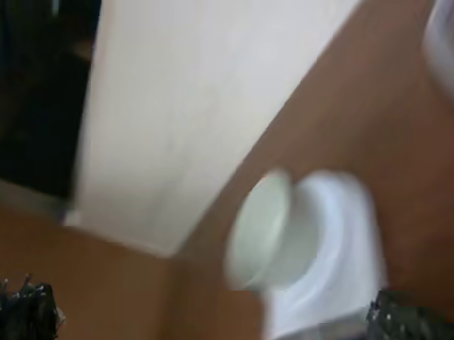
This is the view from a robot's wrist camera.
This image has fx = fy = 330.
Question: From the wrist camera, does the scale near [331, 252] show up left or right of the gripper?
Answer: Right

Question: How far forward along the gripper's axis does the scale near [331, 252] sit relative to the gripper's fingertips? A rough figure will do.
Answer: About 16 cm

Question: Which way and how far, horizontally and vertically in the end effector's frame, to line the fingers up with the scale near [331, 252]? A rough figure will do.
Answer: Right by 10 cm, down by 10 cm

